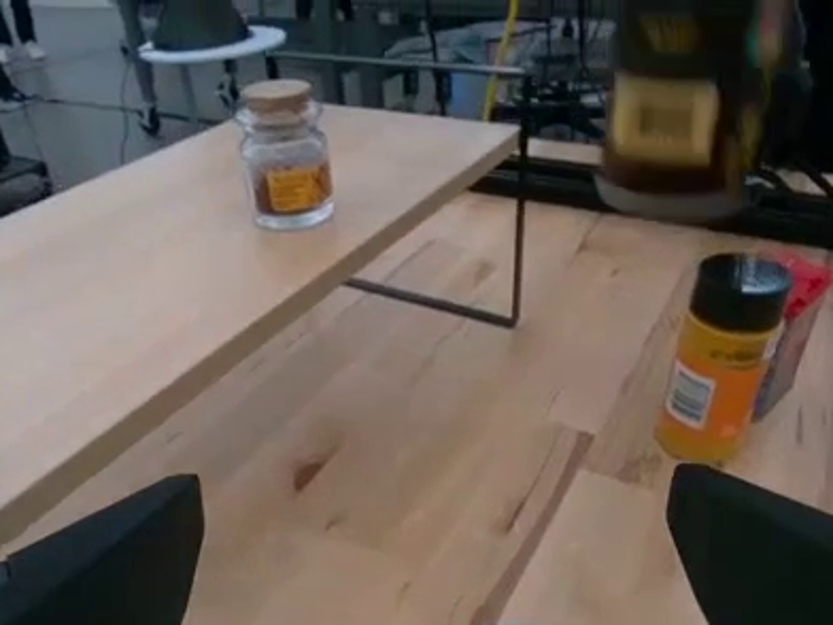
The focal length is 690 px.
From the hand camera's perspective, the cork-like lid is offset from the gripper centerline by 7.3 centimetres up.
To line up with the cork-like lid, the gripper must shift left.
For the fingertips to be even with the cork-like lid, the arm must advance 22.6 centimetres.
